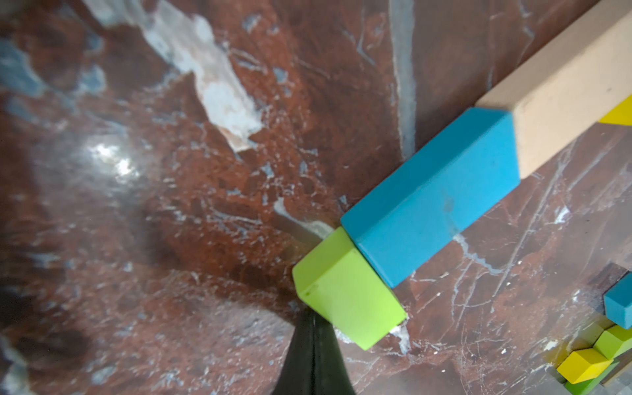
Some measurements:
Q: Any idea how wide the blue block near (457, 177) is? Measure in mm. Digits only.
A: 31
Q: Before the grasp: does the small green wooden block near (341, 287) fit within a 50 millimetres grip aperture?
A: yep
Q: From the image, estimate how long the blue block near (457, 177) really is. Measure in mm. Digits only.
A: 59
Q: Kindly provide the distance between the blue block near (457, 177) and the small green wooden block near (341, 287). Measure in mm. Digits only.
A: 50
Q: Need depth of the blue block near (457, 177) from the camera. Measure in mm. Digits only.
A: 69
